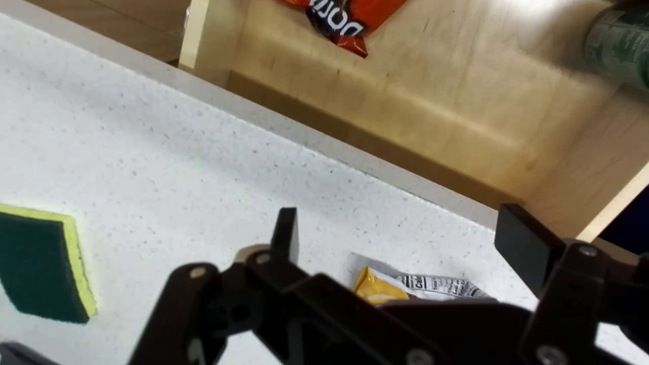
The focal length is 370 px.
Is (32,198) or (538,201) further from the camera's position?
(538,201)

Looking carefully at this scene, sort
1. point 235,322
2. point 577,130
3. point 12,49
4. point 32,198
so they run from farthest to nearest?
1. point 577,130
2. point 32,198
3. point 12,49
4. point 235,322

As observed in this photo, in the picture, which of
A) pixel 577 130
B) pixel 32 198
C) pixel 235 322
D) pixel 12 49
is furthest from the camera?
pixel 577 130

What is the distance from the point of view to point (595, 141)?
33.2cm

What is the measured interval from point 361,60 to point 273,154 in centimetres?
16.8

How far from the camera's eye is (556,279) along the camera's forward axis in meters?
0.096

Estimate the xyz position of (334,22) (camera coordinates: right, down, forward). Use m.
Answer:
(0.006, -0.137, 0.318)

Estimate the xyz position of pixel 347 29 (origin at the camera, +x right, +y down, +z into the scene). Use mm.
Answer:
(17, -133, 321)

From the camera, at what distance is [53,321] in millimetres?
360

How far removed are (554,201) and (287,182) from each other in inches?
10.07

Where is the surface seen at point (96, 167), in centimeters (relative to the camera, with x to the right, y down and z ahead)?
(-17.0, -1.1, 27.4)

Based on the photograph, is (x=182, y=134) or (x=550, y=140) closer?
(x=182, y=134)

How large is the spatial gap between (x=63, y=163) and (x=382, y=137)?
0.919 ft

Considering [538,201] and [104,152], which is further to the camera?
[538,201]

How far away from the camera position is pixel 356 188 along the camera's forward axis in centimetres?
24.9

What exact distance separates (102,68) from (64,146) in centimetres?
7.3

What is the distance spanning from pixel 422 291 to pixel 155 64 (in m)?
0.246

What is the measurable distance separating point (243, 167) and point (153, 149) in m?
0.066

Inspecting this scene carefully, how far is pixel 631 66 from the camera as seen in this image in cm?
27.0

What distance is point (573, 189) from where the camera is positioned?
0.328 metres

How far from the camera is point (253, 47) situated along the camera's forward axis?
37.4cm

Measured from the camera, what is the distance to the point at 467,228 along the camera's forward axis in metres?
0.252

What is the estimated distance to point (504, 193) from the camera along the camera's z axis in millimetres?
387
